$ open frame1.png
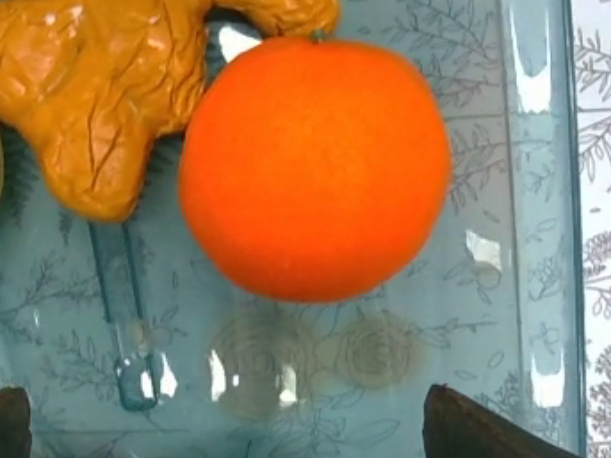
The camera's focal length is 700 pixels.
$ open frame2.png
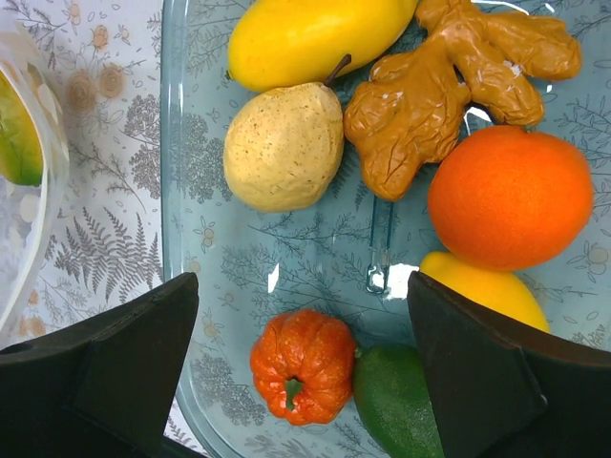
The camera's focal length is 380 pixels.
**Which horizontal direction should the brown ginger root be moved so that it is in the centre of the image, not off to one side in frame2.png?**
left

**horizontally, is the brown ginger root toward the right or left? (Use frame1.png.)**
left

